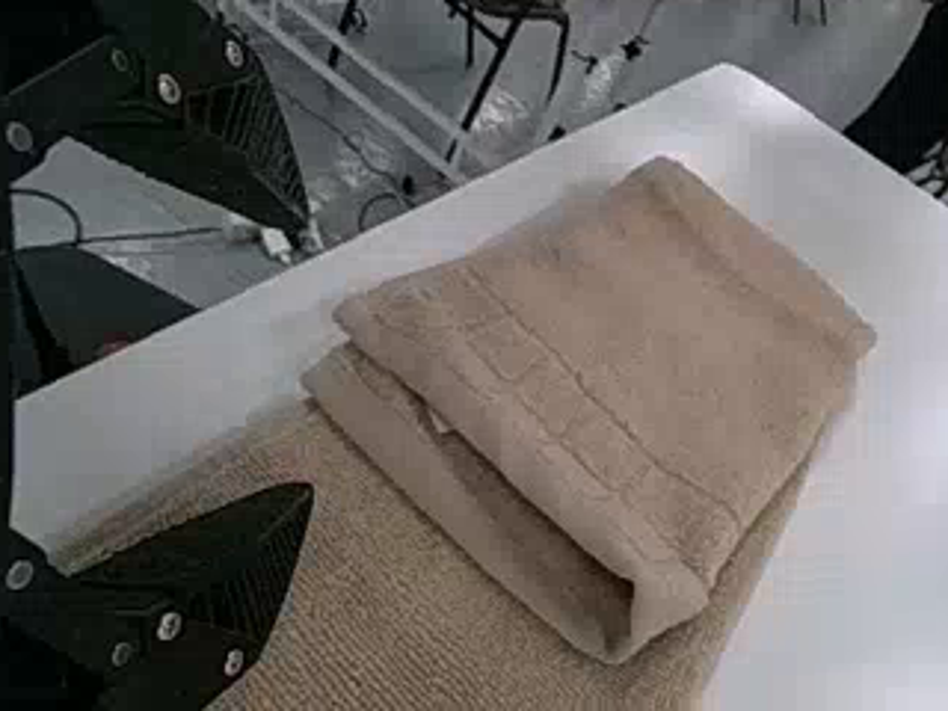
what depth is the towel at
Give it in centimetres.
31.1 centimetres
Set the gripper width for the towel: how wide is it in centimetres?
17.2 centimetres
